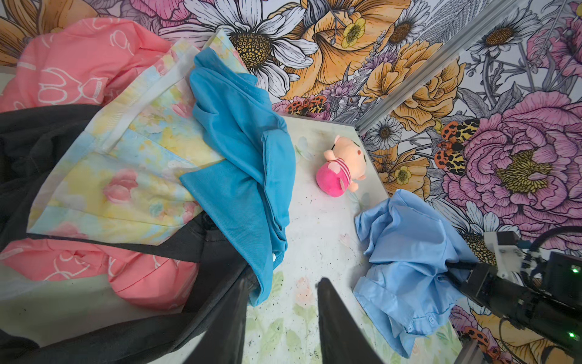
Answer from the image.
Does the cloth at column 405, row 293 need moving right or left to be centred horizontally in the frame?
Answer: Left.
Considering only the image's vertical axis, to reach the cloth at column 405, row 293, which way does the pink plush toy need to move?
Answer: Down.
Is the pink plush toy narrow enough to fit between fingers that open to 0.2m?
Answer: Yep.
